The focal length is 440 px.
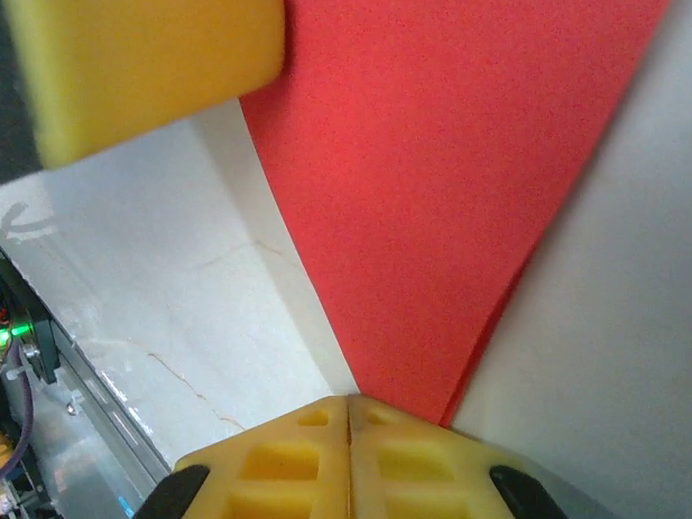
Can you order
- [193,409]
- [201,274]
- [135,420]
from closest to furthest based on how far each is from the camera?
[201,274] < [193,409] < [135,420]

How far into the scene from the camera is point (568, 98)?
4.9 centimetres

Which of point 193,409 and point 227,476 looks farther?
point 193,409

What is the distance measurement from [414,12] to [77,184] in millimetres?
159

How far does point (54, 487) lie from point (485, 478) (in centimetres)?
78.6

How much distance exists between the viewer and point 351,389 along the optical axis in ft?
0.304

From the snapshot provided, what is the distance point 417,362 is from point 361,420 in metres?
0.015

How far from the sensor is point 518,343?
0.206ft

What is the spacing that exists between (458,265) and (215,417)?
4.53 inches

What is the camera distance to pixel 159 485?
2.31 inches

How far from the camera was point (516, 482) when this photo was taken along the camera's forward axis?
0.196 feet

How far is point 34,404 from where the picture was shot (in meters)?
0.469

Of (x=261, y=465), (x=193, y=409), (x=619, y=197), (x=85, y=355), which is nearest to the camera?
(x=619, y=197)

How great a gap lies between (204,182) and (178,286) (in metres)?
0.043

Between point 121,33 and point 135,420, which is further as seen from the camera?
point 135,420

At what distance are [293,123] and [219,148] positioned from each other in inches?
1.07

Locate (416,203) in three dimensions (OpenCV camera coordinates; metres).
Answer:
(0.011, -0.008, 0.066)

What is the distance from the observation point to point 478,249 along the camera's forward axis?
0.062m

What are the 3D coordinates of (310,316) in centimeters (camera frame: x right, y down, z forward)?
(-0.8, 1.2, 9.4)

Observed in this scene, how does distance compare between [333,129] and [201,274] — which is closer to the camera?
[333,129]

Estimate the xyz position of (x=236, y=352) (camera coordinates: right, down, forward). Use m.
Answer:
(-0.031, 0.026, 0.123)

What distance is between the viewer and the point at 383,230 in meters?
0.072

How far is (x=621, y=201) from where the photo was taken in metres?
0.049
